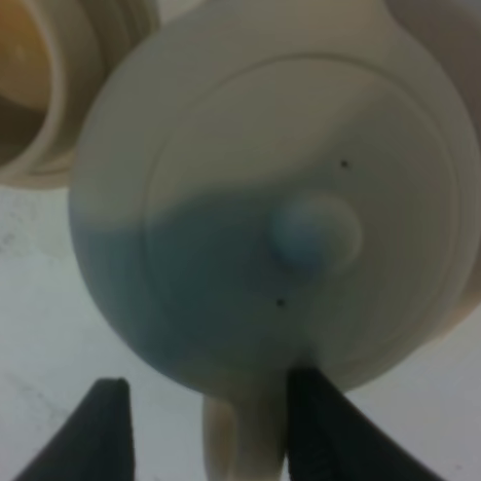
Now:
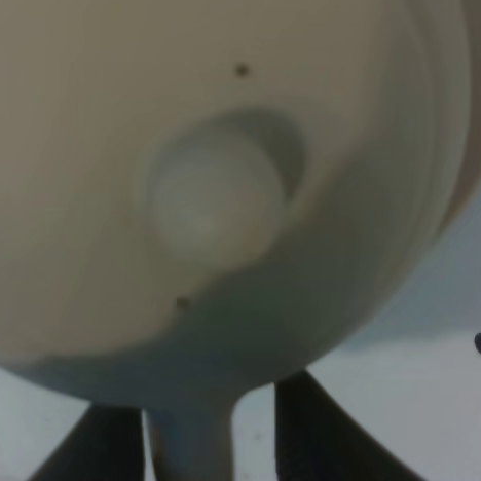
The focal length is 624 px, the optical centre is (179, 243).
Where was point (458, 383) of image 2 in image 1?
out of view
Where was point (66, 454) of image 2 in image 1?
on the gripper
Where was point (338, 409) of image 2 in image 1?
on the gripper
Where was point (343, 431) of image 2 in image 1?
on the gripper
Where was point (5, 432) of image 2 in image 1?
[186, 471]
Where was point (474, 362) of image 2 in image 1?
out of view
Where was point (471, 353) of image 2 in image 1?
out of view
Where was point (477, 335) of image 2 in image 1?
out of view
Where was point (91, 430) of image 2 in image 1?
on the gripper
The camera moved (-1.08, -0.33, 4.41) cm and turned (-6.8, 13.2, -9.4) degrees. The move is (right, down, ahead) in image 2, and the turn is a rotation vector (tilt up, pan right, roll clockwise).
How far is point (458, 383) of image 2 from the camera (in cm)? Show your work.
Same point in image 1: out of view, so can't triangulate
Estimated depth ≈ 16.2 cm
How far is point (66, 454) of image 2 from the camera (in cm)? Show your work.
Same point in image 1: it moves with the camera, so can't triangulate
Estimated depth ≈ 8.9 cm
